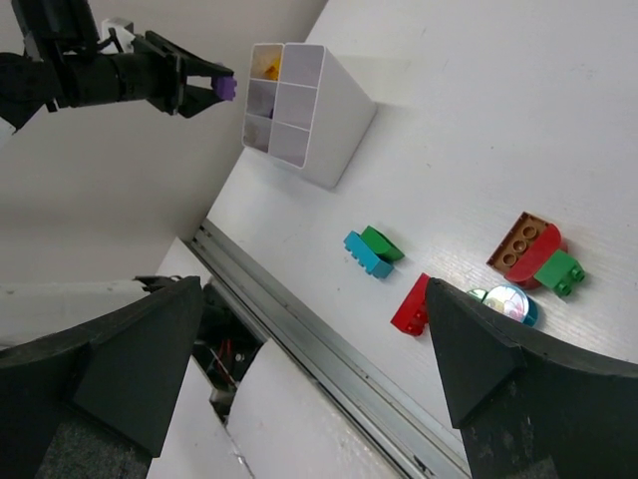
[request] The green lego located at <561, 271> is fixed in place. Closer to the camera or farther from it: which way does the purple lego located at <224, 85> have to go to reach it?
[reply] Closer
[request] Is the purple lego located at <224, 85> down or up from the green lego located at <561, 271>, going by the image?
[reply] Up
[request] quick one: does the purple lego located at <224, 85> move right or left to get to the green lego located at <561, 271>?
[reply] Right
